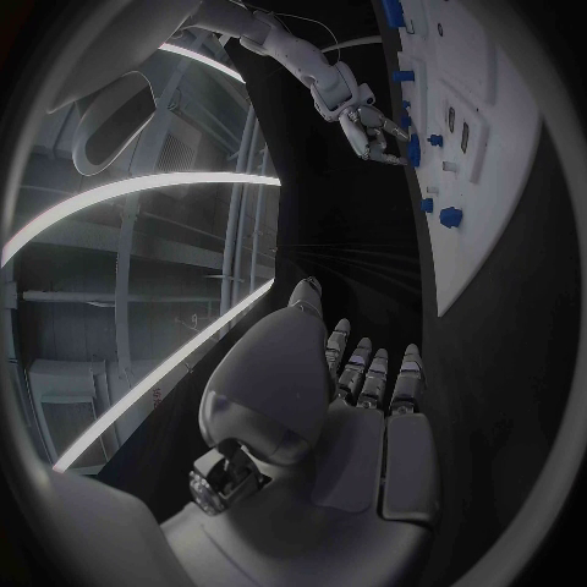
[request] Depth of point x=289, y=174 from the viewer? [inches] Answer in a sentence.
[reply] Point x=289, y=174 has a depth from the camera of 61 inches.
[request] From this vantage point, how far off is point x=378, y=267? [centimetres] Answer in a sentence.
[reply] Relative to the camera, point x=378, y=267 sits at a depth of 95 centimetres.
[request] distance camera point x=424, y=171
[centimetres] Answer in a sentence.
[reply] The estimated depth of point x=424, y=171 from the camera is 19 centimetres.
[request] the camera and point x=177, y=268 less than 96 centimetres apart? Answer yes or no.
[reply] no
